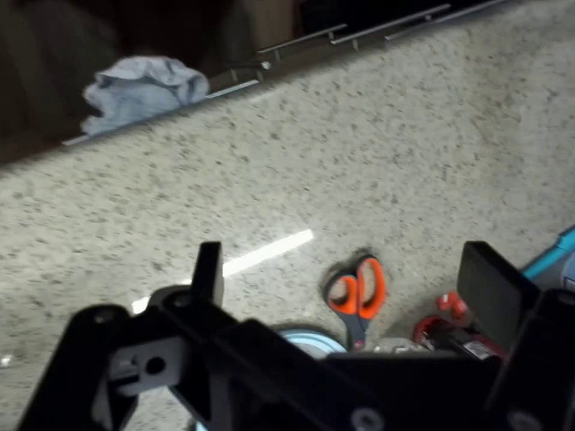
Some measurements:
the lid seen at <311, 342> depth (from camera) ... 47 cm
depth reading for the spot at pixel <114, 219> ... 36 cm
distance from camera to the spot at pixel <58, 352> ... 9 cm
the spot at pixel <233, 276> depth ... 42 cm
